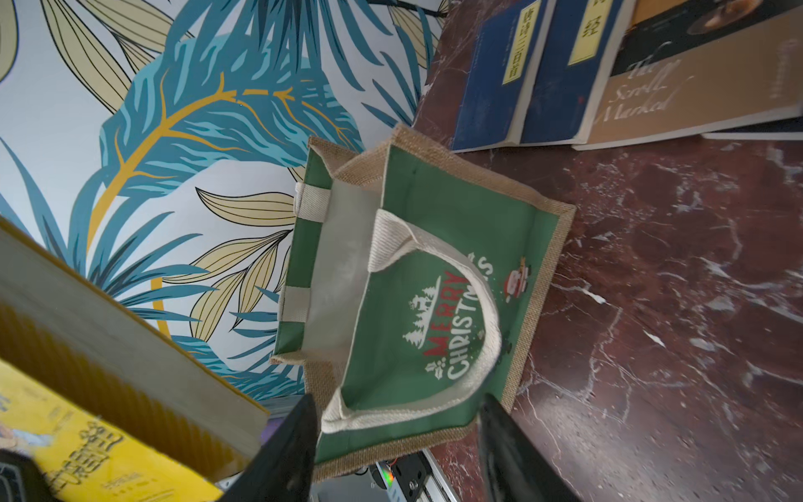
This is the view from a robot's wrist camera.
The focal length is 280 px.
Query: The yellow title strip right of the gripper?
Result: Yes
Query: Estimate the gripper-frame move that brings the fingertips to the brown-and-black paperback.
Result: 233 millimetres right, 94 millimetres up and 207 millimetres forward from the fingertips.
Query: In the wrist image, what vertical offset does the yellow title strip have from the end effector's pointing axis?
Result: Go 144 millimetres up.
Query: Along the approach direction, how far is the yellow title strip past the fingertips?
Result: Something like 375 millimetres.
